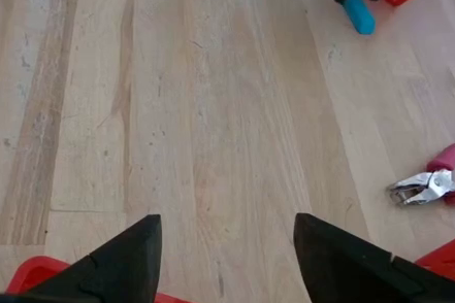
<question>Suppose the gripper grabbed at its current spot and missed the pink-handled pliers seen at (431, 184); from the camera's view, was the pink-handled pliers seen at (431, 184) to the right or left of the miss? Format: JSON</question>
<answer>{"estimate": "right"}</answer>
<question>Tapping the pink handle seen at (445, 162) on its left side as the camera sees it: will that move the pink handle seen at (445, 162) away from the blue Ticonderoga eraser seen at (362, 19)? Format: JSON</question>
<answer>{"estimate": "yes"}</answer>
<question>Asked to hand over the left-hand one of the two as seen in the picture, which would you give, the blue Ticonderoga eraser seen at (362, 19) or the pink-handled pliers seen at (431, 184)? Format: JSON</question>
<answer>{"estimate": "the blue Ticonderoga eraser"}</answer>
